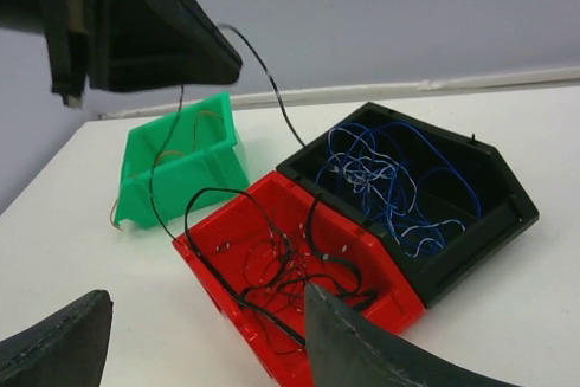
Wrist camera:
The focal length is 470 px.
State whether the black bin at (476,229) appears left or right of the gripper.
right
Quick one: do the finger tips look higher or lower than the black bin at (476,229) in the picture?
lower
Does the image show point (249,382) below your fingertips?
yes
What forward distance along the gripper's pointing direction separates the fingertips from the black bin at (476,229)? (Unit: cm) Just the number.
15.2
